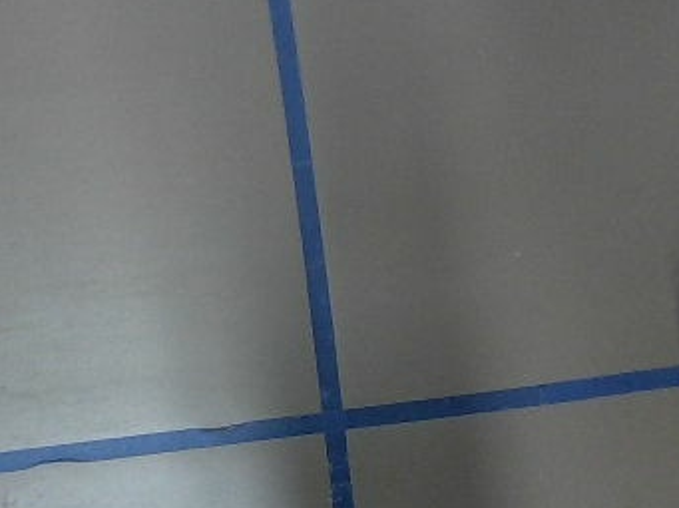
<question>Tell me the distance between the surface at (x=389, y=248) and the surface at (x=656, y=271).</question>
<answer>around 125mm</answer>
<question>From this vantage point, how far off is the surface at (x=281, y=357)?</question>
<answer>around 422mm</answer>
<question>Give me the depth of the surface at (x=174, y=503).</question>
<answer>around 418mm</answer>
